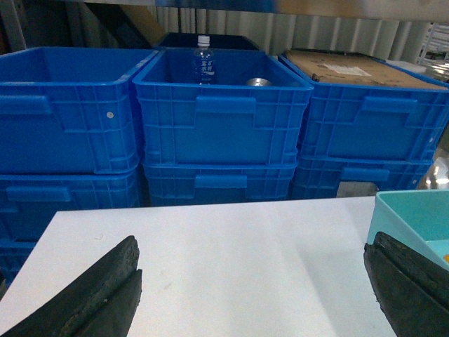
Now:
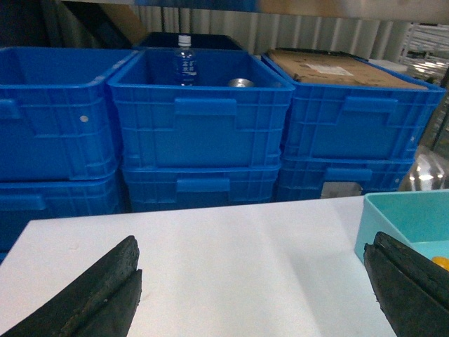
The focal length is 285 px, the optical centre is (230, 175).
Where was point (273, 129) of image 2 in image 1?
[290, 128]
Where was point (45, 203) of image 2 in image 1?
[70, 196]
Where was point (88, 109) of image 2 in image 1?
[114, 105]
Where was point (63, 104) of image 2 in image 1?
[91, 100]
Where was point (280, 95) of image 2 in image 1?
[298, 94]
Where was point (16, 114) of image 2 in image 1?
[48, 110]
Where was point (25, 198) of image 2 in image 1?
[53, 190]
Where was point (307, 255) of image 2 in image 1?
[323, 252]
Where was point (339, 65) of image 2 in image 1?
[356, 66]
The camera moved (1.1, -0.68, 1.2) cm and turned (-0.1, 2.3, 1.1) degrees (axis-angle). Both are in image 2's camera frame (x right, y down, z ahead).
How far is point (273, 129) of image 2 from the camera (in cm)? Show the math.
In image 1: (290, 128)
Lens distortion: small
Without the rotation = (290, 128) rotated by (0.1, -2.3, -1.1) degrees = (277, 127)
Parallax in x = 277 - 273 = 4 px, too small to triangulate
Depth ≈ 53.1 cm
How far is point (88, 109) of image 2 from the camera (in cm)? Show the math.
In image 1: (114, 105)
Lens distortion: small
Without the rotation = (114, 105) rotated by (0.1, -2.3, -1.1) degrees = (99, 106)
Parallax in x = 99 - 88 = 11 px
Pixels from centre = 99 - 230 = -131 px
Depth = (focal length · move right - pixels from centre · move ahead) / parallax = (285 · 1.1 - (-131) · 1.2) / 11 = (313.5 - (-157.2)) / 11 = 470.7 / 11 = 42.8 cm
